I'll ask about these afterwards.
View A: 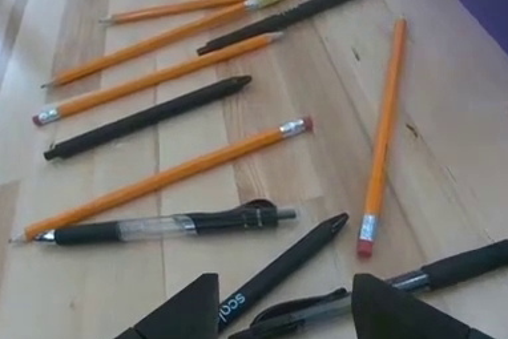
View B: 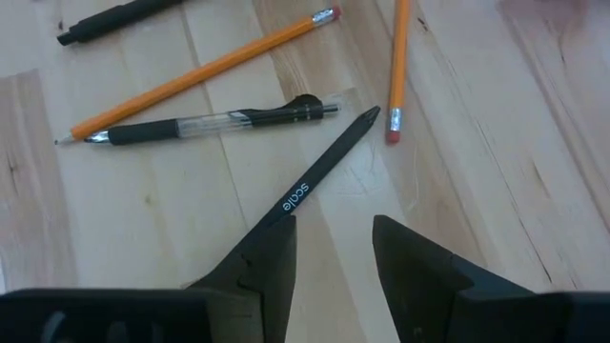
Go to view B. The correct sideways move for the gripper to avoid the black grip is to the right.
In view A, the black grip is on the right.
